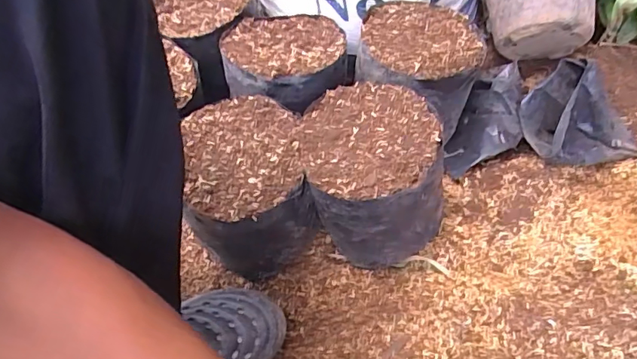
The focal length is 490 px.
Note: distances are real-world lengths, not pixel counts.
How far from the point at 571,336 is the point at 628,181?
0.282 metres

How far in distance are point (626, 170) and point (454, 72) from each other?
29.8 centimetres

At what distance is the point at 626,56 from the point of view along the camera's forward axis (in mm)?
726

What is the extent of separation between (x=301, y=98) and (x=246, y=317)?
0.836ft

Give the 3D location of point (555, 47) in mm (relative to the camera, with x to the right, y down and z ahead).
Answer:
(360, -200, 694)

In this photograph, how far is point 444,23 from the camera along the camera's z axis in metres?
0.617

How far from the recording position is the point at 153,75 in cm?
33.5

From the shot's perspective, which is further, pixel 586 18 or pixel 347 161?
pixel 586 18

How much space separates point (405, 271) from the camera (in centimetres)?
58.7

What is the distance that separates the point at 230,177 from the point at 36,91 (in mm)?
266

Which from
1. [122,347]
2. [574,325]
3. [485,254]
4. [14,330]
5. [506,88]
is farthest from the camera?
[506,88]

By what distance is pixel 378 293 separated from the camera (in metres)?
0.580

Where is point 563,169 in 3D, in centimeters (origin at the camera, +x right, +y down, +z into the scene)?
(33.2, -1.4, 62.3)

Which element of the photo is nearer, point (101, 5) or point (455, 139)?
point (101, 5)

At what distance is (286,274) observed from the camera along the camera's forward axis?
24.39 inches

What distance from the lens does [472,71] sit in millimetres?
568

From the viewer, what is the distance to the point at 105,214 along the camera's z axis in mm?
320

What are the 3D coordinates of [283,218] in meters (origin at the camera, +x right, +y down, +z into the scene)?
(-0.035, 0.041, 0.523)

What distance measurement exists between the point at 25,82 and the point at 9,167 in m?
0.048

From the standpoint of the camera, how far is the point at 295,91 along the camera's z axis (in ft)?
1.894

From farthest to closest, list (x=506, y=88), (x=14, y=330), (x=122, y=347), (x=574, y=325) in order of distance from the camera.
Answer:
(x=506, y=88)
(x=574, y=325)
(x=122, y=347)
(x=14, y=330)

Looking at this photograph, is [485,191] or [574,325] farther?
[485,191]

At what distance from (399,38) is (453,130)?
155 millimetres
